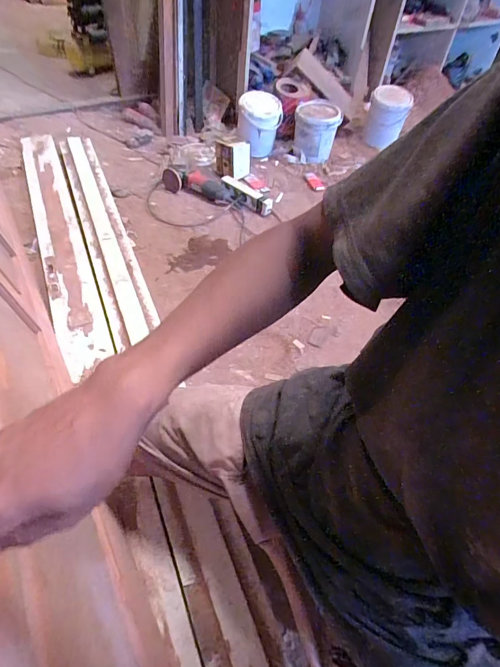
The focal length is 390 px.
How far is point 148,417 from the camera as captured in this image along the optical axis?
244 mm

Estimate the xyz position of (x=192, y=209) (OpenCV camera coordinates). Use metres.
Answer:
(-0.212, -0.455, 1.419)

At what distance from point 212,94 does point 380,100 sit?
84.9 centimetres

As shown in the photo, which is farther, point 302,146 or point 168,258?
point 302,146

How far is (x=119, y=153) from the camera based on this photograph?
1676 millimetres

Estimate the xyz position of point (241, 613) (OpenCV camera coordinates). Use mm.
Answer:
(-14, 456, 630)

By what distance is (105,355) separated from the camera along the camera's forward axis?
3.118 feet

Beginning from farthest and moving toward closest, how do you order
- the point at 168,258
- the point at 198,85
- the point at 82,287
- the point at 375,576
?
the point at 198,85, the point at 168,258, the point at 82,287, the point at 375,576

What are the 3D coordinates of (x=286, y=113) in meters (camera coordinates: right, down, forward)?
(0.156, -0.929, 1.631)

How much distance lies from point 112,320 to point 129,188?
26.99 inches

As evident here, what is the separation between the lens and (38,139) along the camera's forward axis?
5.348ft

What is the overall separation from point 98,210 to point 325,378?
3.448 feet

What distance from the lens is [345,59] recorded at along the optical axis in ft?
6.54

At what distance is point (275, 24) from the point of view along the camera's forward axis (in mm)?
1894

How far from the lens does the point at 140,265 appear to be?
3.937ft

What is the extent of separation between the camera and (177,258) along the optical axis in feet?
4.15

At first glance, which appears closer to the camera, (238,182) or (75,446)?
(75,446)

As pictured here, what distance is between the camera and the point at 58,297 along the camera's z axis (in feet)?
3.48

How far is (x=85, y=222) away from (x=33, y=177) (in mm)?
419

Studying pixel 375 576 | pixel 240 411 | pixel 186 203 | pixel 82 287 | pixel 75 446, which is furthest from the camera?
pixel 186 203

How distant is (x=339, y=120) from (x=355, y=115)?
15.9cm

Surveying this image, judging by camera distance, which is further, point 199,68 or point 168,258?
point 199,68

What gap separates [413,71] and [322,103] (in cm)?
98.1
